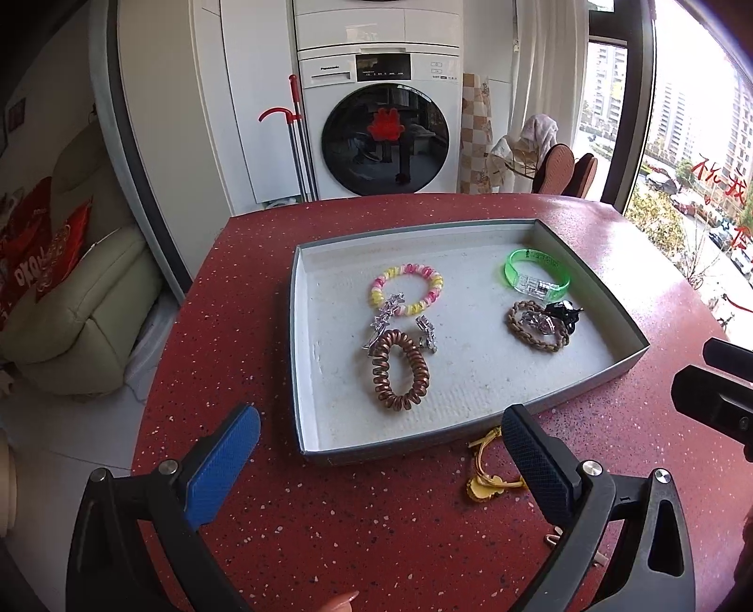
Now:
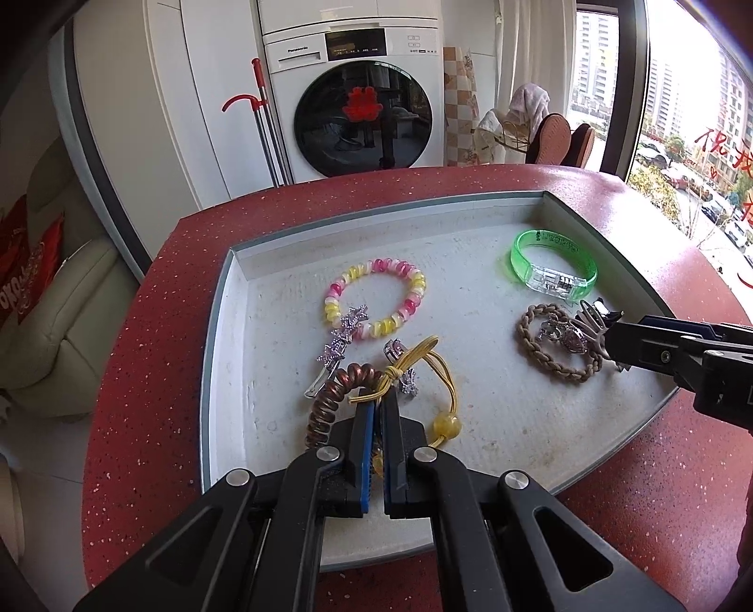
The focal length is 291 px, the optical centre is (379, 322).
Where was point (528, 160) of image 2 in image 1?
[534, 187]
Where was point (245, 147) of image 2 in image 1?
[274, 155]
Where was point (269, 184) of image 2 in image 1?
[296, 191]
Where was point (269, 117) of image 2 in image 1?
[301, 130]
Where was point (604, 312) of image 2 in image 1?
[569, 308]
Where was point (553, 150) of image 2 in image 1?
[557, 178]
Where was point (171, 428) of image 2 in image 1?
[243, 376]
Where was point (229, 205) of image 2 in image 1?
[276, 210]
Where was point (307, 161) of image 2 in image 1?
[331, 173]
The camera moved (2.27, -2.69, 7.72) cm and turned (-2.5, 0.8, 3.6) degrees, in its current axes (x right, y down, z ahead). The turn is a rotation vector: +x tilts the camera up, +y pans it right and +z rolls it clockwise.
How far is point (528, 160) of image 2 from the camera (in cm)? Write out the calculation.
In image 1: (534, 187)
Lens distortion: too large to triangulate
Estimated depth ≈ 68.8 cm
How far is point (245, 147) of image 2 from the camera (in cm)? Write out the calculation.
In image 1: (274, 155)
Lens distortion: too large to triangulate
Estimated depth ≈ 83.1 cm
